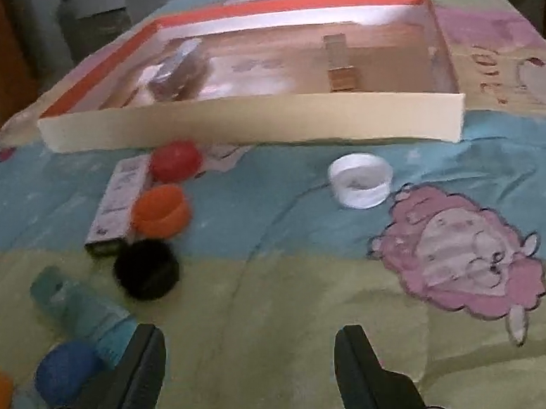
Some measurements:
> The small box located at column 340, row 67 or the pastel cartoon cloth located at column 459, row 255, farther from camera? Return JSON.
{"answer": "small box"}
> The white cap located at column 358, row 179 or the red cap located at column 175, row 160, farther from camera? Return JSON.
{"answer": "red cap"}
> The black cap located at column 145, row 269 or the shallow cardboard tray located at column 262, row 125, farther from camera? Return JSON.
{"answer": "shallow cardboard tray"}
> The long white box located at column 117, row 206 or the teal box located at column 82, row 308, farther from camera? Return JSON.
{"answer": "long white box"}
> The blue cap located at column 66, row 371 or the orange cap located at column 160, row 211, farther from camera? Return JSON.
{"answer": "orange cap"}
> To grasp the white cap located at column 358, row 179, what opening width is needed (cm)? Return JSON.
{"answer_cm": 3.1}
